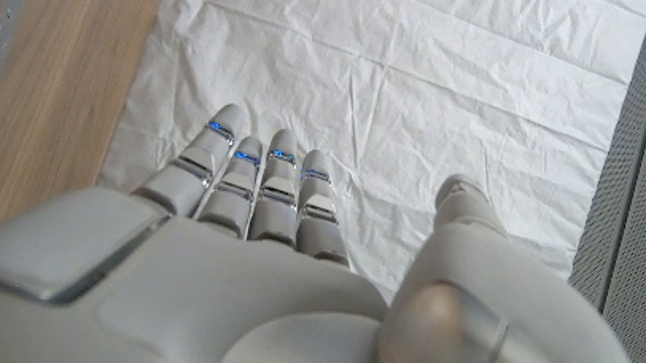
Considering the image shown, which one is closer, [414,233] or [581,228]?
[414,233]

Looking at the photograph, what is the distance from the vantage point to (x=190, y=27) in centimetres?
51.5

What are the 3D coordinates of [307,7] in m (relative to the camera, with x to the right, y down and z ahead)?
(-0.023, -0.255, 0.541)

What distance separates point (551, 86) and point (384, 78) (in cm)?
32.4

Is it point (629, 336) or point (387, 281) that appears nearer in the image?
point (387, 281)

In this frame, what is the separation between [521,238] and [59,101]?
2.364 ft

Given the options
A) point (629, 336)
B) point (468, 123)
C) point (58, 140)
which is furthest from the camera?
point (629, 336)

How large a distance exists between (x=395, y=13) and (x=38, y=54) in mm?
477

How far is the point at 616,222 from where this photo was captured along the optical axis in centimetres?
133.2

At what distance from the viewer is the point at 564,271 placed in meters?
0.68

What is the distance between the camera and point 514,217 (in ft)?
2.12

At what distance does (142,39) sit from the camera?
19.22 inches

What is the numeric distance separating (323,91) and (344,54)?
6.5cm

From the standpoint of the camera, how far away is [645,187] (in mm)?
1261

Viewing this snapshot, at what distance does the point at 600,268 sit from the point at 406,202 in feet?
3.97

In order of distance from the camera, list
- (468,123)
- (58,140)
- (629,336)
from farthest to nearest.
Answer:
1. (629,336)
2. (468,123)
3. (58,140)

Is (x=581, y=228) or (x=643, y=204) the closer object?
(x=581, y=228)

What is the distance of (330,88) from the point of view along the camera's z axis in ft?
1.83

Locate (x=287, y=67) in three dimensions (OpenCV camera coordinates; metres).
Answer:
(-0.056, -0.166, 0.544)

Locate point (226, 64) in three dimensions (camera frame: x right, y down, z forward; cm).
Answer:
(-14.5, -16.5, 52.7)

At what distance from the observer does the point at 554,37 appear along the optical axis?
62.2cm

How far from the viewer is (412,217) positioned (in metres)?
0.61

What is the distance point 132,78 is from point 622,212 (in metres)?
1.65
